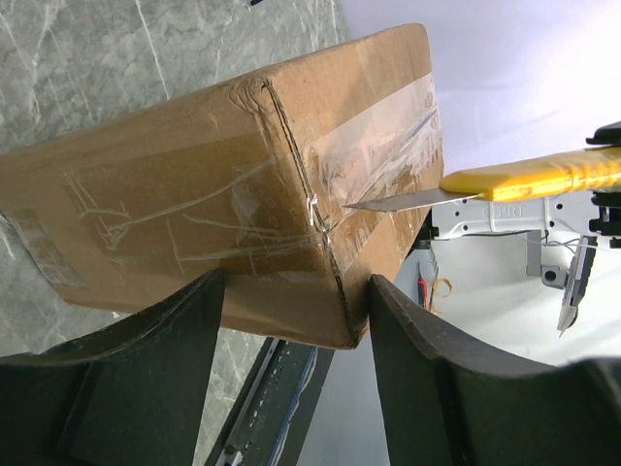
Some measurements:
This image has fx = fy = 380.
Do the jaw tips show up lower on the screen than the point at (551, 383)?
Nope
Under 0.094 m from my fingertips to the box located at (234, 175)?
Yep
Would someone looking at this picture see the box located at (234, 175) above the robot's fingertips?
Yep
